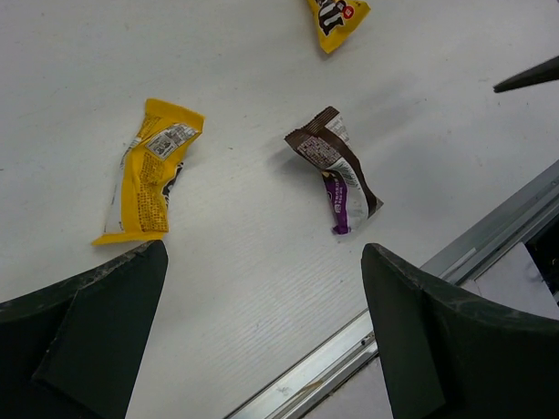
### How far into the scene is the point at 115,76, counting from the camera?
32.3 centimeters

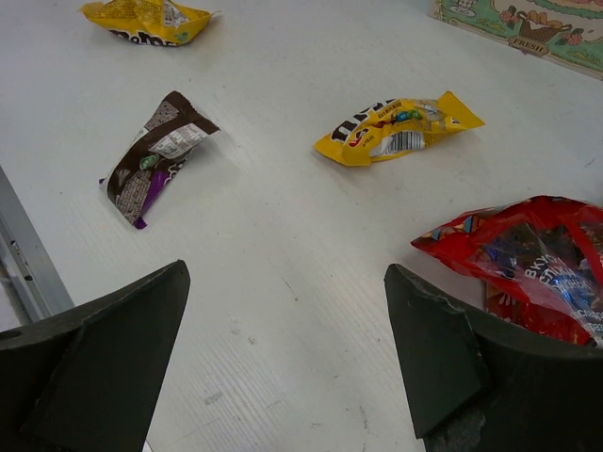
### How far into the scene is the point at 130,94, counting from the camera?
37.6 centimeters

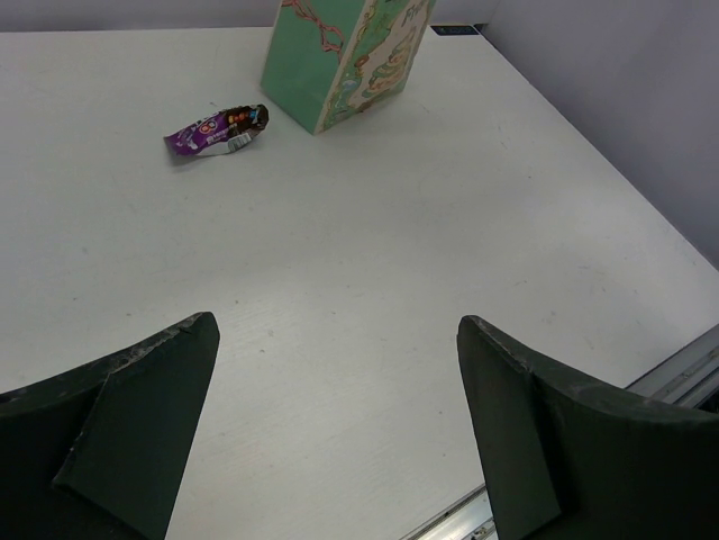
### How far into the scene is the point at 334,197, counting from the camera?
53.2 centimeters

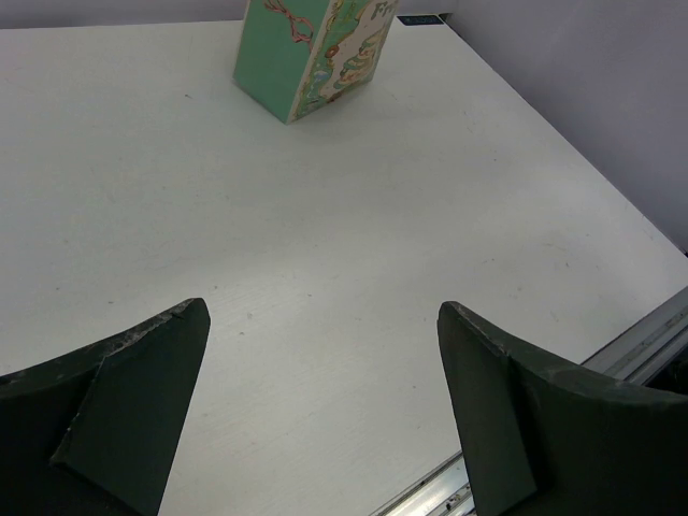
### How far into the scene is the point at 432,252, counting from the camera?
51.8 centimeters

